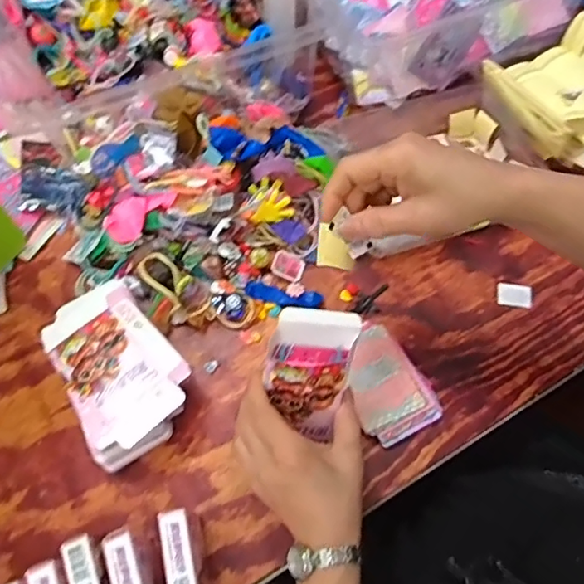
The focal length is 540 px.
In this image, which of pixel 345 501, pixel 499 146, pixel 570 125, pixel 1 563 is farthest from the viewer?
pixel 499 146

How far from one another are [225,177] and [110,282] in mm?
162

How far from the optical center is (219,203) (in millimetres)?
561

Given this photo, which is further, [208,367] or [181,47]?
[181,47]

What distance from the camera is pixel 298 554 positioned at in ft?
1.26

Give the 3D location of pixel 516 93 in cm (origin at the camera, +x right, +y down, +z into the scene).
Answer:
(23.5, -20.8, 56.4)

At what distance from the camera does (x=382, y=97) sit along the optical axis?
0.66m

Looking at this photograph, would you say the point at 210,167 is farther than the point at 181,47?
No

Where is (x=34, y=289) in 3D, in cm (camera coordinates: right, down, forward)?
(-27.9, -0.3, 58.4)

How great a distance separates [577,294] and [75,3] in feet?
2.16

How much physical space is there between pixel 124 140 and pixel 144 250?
141 millimetres

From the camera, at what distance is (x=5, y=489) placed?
0.49 meters

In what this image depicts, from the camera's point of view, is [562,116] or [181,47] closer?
[562,116]

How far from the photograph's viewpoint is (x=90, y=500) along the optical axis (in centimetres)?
48.6

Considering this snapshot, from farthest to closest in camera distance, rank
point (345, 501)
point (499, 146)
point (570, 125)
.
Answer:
point (499, 146) → point (570, 125) → point (345, 501)

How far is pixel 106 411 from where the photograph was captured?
1.510 feet

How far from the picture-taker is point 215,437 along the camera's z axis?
0.50m

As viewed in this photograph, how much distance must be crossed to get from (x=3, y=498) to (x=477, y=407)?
0.44 meters

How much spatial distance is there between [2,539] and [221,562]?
7.66 inches

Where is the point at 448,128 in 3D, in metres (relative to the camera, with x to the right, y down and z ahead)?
(0.181, -0.189, 0.624)

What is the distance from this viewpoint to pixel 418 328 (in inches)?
21.27

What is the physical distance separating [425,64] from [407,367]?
0.37 metres

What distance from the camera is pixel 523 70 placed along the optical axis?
2.069 feet
